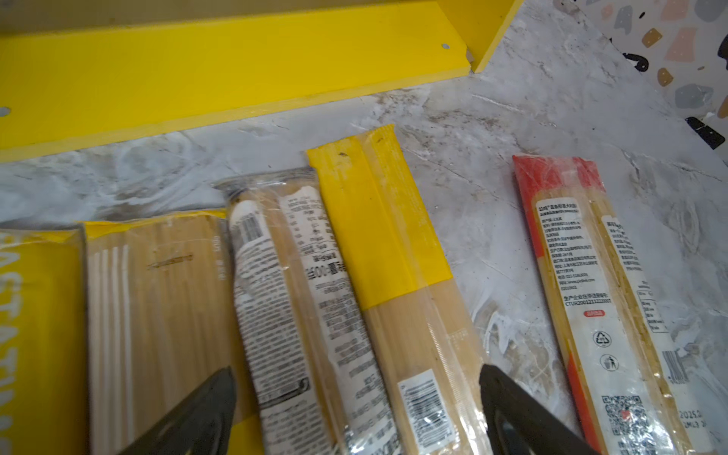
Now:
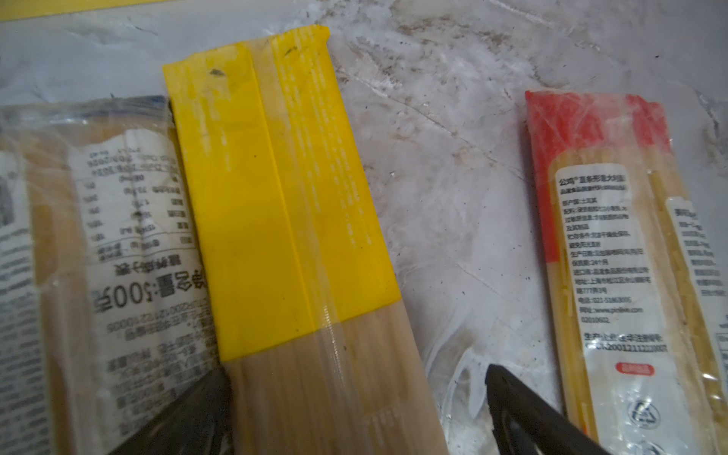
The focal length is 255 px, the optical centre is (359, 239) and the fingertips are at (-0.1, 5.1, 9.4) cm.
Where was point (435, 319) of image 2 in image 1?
[473, 294]
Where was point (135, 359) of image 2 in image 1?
[330, 303]
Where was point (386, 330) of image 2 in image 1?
[450, 292]
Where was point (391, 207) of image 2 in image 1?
[438, 227]
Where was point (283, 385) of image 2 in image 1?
[402, 318]
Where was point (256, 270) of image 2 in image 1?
[379, 259]
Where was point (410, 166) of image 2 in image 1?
[446, 202]
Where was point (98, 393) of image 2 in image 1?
[318, 318]
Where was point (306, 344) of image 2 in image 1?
[411, 297]
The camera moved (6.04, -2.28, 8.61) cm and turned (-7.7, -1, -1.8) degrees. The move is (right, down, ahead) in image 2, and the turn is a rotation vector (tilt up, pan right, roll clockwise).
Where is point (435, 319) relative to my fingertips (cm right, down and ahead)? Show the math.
Match in image 1: (473, 294)
Lens distortion: small
With the camera's turn undone = (473, 294) rotated by (7.7, 1, 1.8) degrees = (475, 263)
Shift in y = 263 - 319 = -56 px
Pixels from centre = 263 - 239 = 24 px
Depth = (focal length × move down - pixels from centre × move ahead) / shift = (255 × (-2.28) - 24 × 8.61) / (-56) = (-581.4 - 206.64) / (-56) = -788.04 / (-56) = 14.1 cm
Right of the camera ≈ 4.2 cm
Down from the camera ≈ 4.1 cm
From the fingertips = (right, down, depth) - fingertips = (4.2, 4.1, 14.1) - (-0.1, 5.1, 9.4) = (4.3, -1.0, 4.7) cm
Would closing now pinch that exact spot? no
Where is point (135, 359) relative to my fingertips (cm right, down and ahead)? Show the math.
Match in image 1: (330, 303)
Lens distortion: small
With the camera's turn undone = (330, 303) rotated by (7.7, 1, 1.8) degrees = (334, 267)
Shift in x = 334 - 135 = 199 px
Pixels from centre = 334 - 359 = -25 px
Depth = (focal length × move right - pixels from centre × move ahead) / shift = (255 × 6.04 - (-25) × 8.61) / 199 = (1540.2 - (-215.25)) / 199 = 1755.45 / 199 = 8.8 cm
Right of the camera ≈ -7.8 cm
Down from the camera ≈ 3.9 cm
From the fingertips = (right, down, depth) - fingertips = (-7.8, 3.9, 8.8) - (-0.1, 5.1, 9.4) = (-7.7, -1.2, -0.6) cm
Would closing now pinch that exact spot? no
